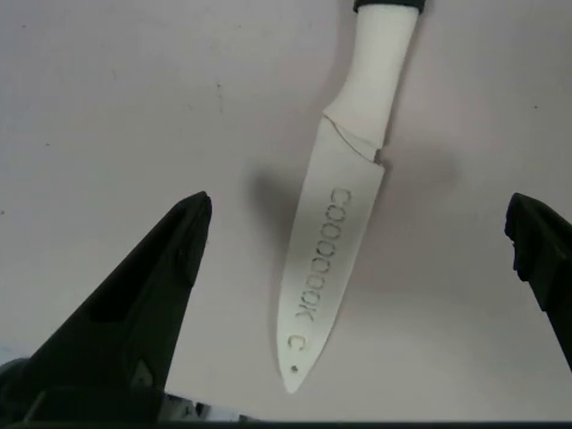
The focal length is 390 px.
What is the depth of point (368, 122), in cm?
15.0
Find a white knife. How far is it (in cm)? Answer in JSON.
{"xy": [344, 172], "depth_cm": 15.7}
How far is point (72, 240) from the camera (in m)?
0.18
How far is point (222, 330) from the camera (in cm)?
19.6
